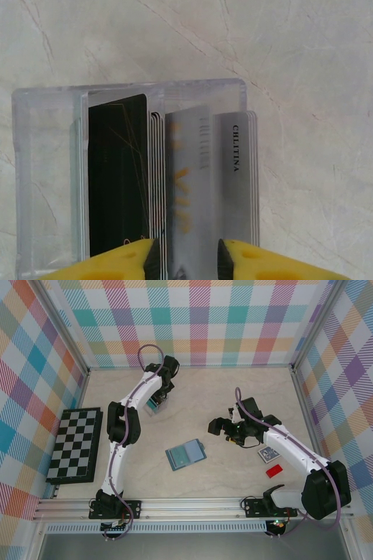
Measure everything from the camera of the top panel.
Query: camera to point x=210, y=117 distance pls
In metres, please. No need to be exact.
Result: 0.11 metres
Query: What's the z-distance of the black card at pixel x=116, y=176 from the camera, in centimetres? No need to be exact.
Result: 12 centimetres
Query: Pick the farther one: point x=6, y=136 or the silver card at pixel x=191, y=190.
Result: point x=6, y=136
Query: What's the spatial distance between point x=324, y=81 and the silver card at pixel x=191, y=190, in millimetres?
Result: 125 millimetres
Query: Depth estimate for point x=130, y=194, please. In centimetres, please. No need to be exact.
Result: 12 centimetres
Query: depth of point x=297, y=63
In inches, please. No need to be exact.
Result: 7 inches
